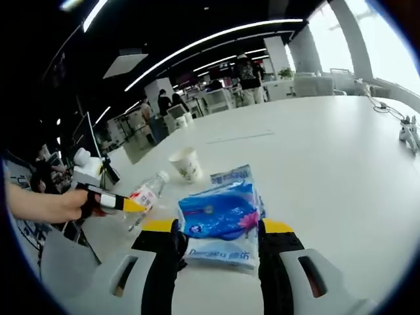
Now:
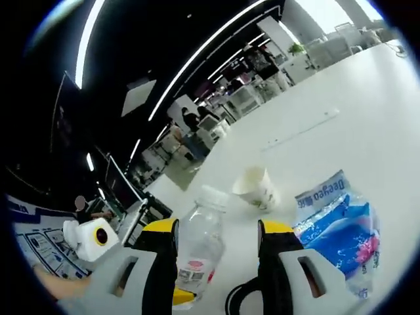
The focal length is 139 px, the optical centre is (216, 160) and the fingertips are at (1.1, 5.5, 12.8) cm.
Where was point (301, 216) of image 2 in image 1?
[210, 188]
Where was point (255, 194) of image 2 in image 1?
[182, 164]
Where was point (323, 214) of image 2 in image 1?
[223, 188]
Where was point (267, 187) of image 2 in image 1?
[192, 161]
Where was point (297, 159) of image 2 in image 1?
[226, 154]
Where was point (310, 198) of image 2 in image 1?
[220, 178]
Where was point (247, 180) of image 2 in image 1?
[182, 154]
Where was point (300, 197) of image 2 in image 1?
[214, 176]
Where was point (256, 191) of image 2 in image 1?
[183, 161]
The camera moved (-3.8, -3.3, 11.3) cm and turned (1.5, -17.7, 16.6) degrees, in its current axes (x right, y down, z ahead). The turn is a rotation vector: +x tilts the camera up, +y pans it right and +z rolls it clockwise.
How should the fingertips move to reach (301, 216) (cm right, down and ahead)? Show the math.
In image 1: (210, 188)
Lens distortion: too large to triangulate
Depth by eye ≈ 18.3 cm
Right of the camera ≈ 13.9 cm
Down from the camera ≈ 9.2 cm
Offset = (right, down, depth) - fingertips = (13.9, 9.2, 18.3) - (1.1, 5.5, 12.8) = (12.8, 3.7, 5.5) cm
Between the fingers? no
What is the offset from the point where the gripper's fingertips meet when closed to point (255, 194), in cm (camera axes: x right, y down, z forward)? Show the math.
In image 1: (182, 164)
Lens distortion: too large to triangulate
Depth by eye ≈ 22.5 cm
Right of the camera ≈ 6.6 cm
Down from the camera ≈ 5.9 cm
Offset = (right, down, depth) - fingertips = (6.6, 5.9, 22.5) - (1.1, 5.5, 12.8) = (5.5, 0.4, 9.7) cm
Between the fingers? no
